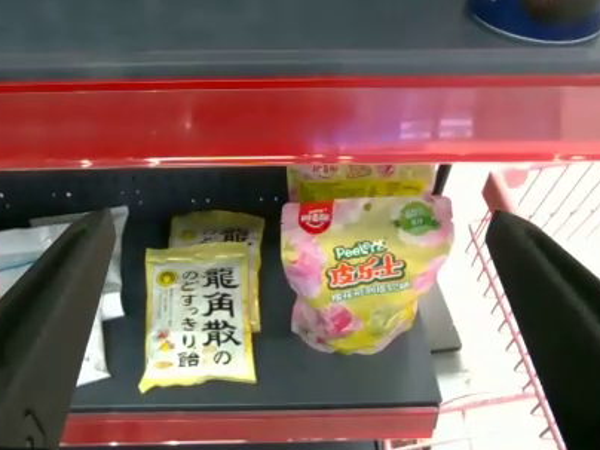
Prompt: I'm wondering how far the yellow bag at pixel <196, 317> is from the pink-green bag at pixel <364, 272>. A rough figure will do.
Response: 21 cm

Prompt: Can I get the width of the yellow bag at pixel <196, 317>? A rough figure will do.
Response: 12 cm

